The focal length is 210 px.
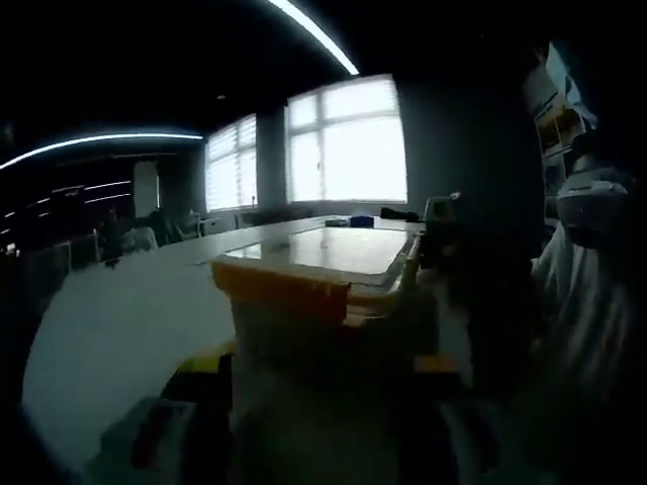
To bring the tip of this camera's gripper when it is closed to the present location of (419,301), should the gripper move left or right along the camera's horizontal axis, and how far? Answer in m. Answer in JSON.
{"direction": "right", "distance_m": 0.136}

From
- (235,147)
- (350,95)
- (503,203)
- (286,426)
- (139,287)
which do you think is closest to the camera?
(286,426)

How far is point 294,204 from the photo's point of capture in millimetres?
3226

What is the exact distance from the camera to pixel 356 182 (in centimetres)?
270.8

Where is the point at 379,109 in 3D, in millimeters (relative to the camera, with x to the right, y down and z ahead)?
(749, -1928, 2279)

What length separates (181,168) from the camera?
4.459 metres

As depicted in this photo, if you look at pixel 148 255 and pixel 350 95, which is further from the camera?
pixel 350 95

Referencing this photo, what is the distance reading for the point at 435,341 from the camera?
0.597 feet

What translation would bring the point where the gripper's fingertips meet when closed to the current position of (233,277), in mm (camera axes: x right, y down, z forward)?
(-61, -35, 19)

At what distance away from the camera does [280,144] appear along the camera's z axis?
3.105 metres

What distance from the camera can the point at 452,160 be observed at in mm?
2027

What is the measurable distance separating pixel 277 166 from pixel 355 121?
4.709 feet

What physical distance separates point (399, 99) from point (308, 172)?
1.709 m

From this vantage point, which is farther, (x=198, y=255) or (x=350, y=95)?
(x=350, y=95)

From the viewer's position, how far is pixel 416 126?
2141 mm

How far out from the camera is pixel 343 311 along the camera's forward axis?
11.1 centimetres

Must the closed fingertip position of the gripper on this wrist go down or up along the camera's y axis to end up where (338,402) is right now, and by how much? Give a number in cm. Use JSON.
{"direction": "down", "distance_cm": 5.3}

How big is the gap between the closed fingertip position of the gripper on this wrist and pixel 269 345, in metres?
0.061

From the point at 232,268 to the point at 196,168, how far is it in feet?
18.520

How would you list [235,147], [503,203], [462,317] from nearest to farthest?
[462,317] → [503,203] → [235,147]

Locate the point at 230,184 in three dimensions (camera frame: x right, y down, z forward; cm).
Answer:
(-184.7, -144.5, 388.9)

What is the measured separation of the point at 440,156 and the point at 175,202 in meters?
5.737

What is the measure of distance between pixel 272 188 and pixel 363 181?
1542 mm

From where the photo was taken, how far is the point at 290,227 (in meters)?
1.218

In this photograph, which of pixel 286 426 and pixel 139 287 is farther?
pixel 139 287

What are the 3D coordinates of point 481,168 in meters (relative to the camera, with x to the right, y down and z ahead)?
(1.867, -1.032, 1.853)

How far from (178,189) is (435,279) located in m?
6.033
